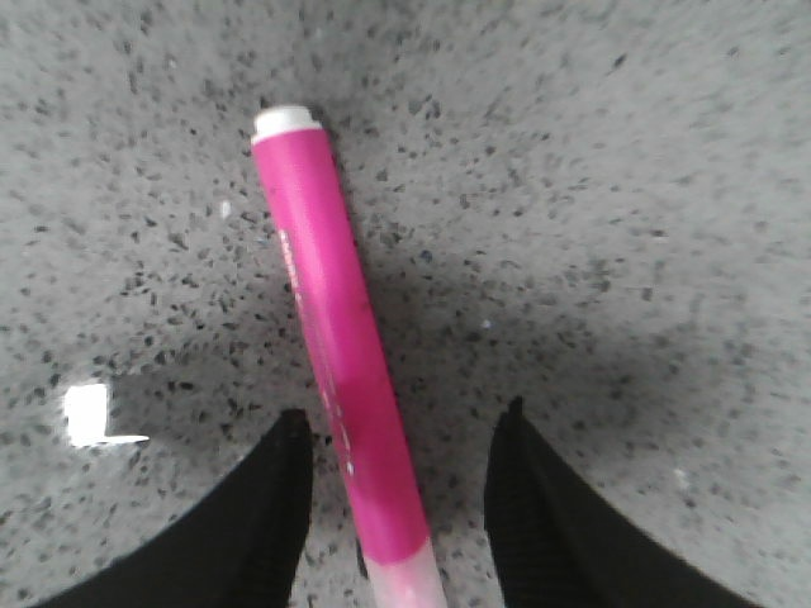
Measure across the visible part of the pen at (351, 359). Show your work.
Real size: about 1.5 cm
Edges: (314, 369), (382, 351)
Size in pixels = sqrt((382 - 314)^2 + (369 - 351)^2) = 70 px
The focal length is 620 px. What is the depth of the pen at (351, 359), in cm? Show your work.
Distance = focal length * real size / size in pixels = 620 * 1.5 / 70 = 13.3 cm
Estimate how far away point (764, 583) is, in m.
0.16
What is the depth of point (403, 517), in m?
0.14
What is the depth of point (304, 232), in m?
0.13
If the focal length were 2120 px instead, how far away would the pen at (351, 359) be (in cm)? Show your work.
Distance = focal length * real size / size in pixels = 2120 * 1.5 / 70 = 45.4 cm
